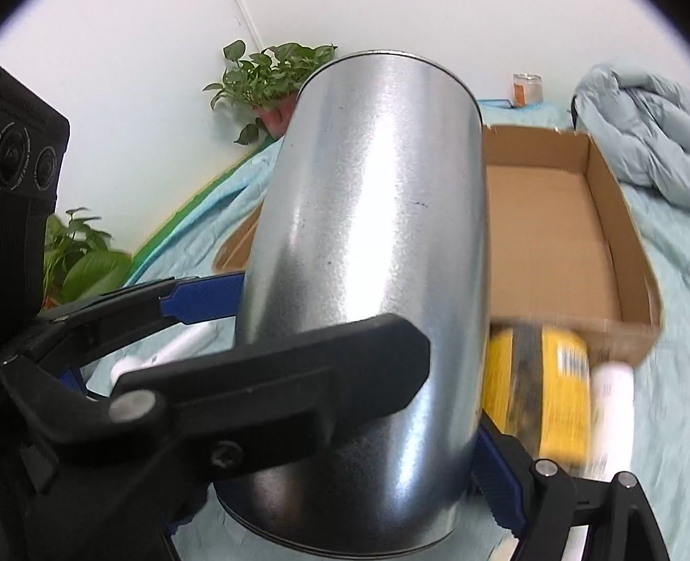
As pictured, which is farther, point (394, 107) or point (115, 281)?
point (115, 281)

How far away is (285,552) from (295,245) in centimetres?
23.3

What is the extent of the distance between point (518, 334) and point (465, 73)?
36.77 inches

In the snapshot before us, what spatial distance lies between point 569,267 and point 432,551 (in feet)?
0.989

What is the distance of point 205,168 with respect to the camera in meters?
0.936

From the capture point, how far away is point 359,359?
2.38 inches

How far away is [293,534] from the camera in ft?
0.197

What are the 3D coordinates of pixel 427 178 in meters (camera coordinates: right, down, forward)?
(0.023, -0.029, 0.084)

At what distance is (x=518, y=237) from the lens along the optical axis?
33.7 cm

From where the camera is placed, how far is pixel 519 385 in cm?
15.1

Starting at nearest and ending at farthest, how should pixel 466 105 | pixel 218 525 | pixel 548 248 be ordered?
1. pixel 466 105
2. pixel 218 525
3. pixel 548 248

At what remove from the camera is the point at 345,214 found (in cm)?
8.0

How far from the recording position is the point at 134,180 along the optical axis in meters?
0.734

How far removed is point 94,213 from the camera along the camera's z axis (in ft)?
2.129

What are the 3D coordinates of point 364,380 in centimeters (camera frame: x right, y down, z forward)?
(0.4, 1.9, 6.0)

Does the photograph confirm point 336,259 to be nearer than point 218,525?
Yes

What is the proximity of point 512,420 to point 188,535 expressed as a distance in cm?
28.1

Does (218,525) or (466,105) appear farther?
(218,525)

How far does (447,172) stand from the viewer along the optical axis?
0.289 ft

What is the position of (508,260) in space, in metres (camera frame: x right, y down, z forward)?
(0.179, -0.025, 0.318)

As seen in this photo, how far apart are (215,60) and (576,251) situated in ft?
3.692

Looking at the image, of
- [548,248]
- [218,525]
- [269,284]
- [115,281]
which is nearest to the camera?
[269,284]
